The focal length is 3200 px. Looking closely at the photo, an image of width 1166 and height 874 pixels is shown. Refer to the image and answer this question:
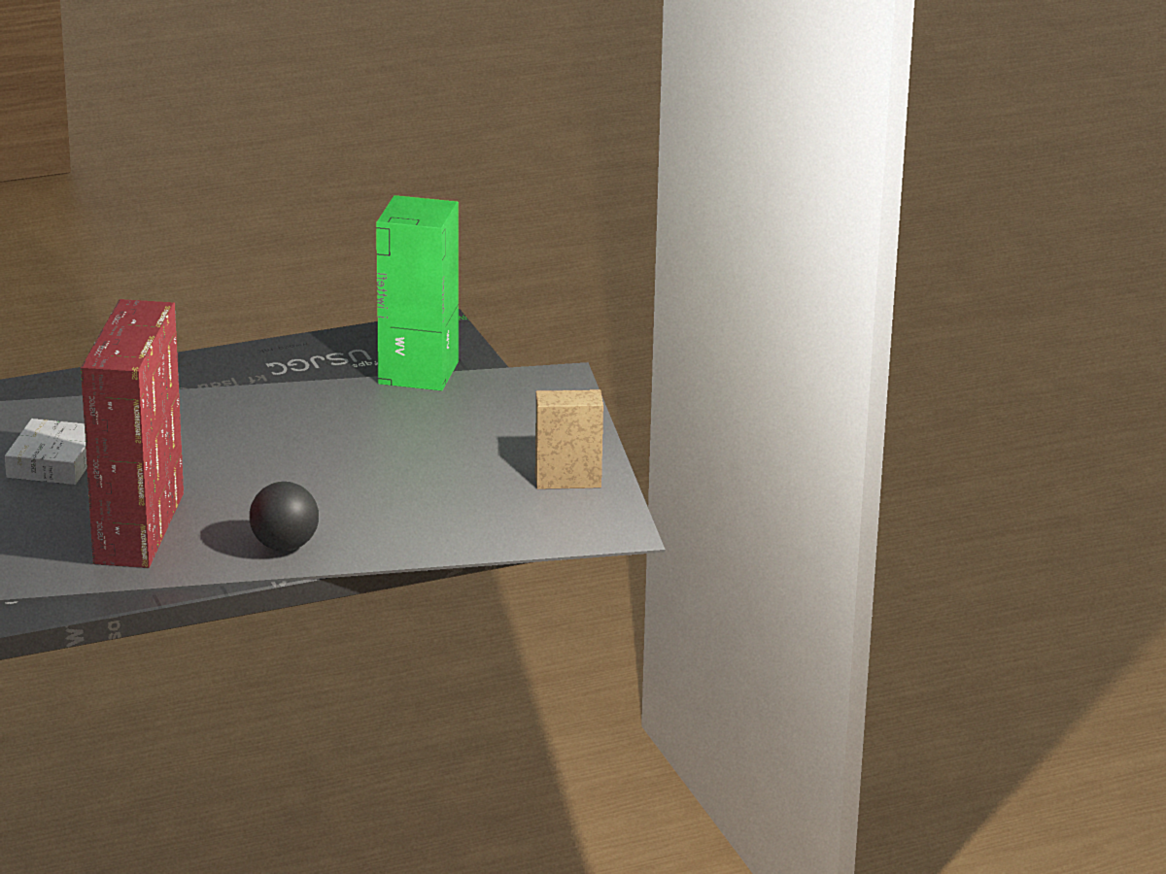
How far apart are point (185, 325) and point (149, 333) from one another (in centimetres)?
192.2

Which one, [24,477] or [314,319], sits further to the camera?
[314,319]

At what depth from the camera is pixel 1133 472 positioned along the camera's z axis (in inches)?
178.83

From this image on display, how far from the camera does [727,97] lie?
132.86 inches

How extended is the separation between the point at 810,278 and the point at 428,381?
1.392 ft

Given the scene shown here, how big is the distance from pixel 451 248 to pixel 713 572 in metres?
0.54

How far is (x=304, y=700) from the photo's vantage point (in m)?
3.97

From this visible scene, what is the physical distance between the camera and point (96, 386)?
2946 mm

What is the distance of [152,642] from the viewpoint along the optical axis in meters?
4.09

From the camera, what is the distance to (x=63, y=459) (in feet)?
10.39

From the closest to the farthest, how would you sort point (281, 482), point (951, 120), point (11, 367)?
1. point (281, 482)
2. point (11, 367)
3. point (951, 120)

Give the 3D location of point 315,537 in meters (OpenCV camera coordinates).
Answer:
(-0.259, 0.097, 3.090)

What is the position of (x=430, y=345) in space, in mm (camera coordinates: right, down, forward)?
(-159, -96, 3348)

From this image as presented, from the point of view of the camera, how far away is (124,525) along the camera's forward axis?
301.3 centimetres

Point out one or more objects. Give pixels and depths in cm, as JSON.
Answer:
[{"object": "box", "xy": [568, 439], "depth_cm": 315.9}]

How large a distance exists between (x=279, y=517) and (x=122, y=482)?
151 mm

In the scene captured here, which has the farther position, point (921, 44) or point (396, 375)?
point (921, 44)

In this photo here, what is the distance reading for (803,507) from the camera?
3.36 m
